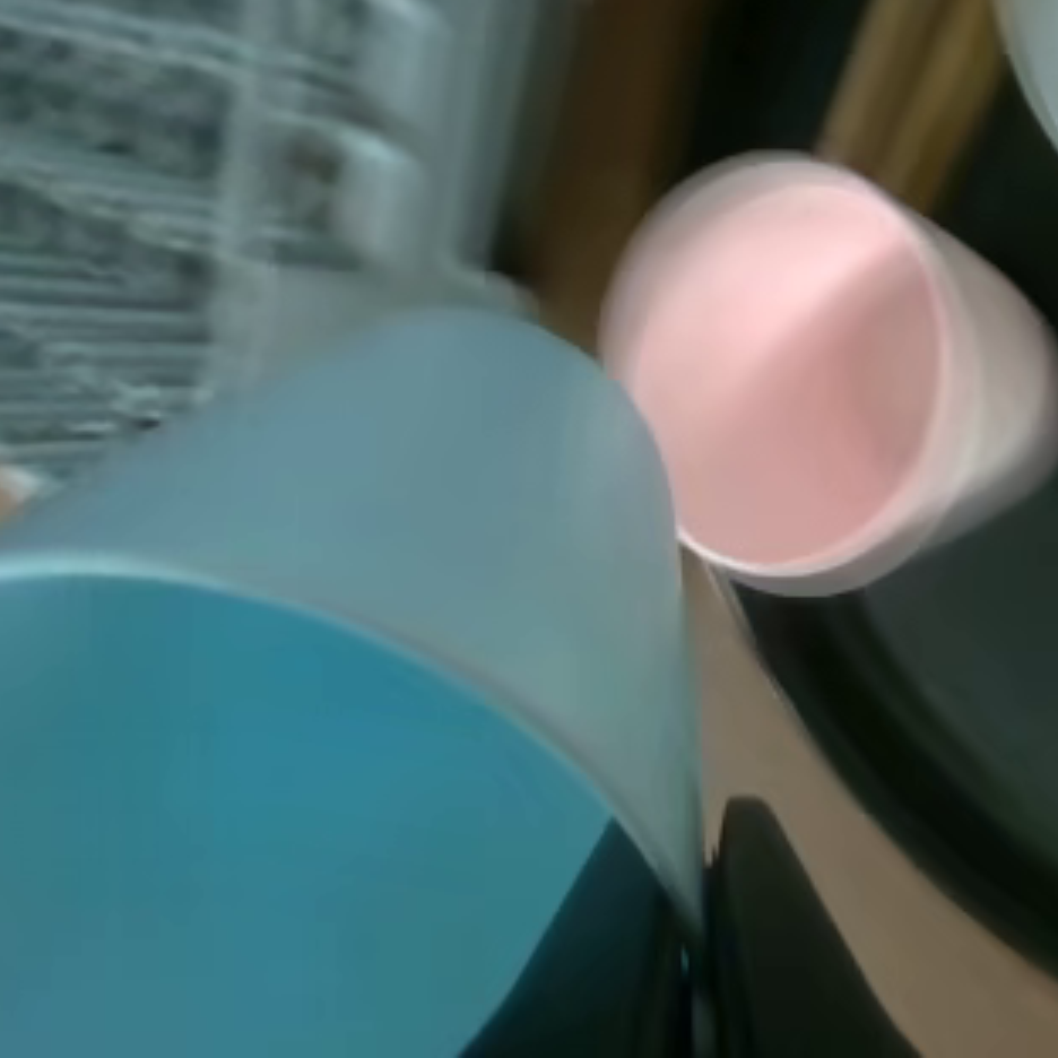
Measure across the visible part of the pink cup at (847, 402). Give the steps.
Real size ≈ 8.1 cm
Edges: (718, 168), (926, 545)
Apparent size = √((926 − 718)² + (545 − 168)²) = 431 px
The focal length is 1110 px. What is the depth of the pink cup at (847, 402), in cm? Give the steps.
Depth = focal length × real size / apparent size = 1110 × 8.1 / 431 = 20.9 cm
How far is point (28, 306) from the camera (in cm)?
41.5
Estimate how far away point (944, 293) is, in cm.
18.4
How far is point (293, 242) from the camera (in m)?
0.300
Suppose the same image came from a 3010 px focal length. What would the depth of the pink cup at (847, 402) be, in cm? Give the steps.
Depth = focal length × real size / apparent size = 3010 × 8.1 / 431 = 56.6 cm
